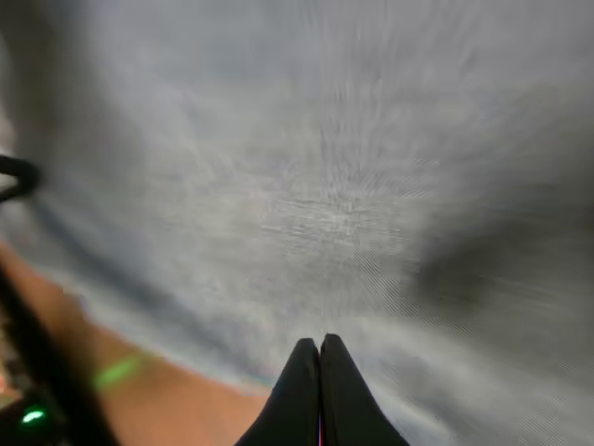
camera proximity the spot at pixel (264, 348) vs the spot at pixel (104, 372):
spot at pixel (264, 348)
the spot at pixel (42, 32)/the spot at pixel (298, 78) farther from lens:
spot at pixel (42, 32)
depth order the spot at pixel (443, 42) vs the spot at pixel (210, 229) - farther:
spot at pixel (210, 229)
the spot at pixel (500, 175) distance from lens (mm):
97
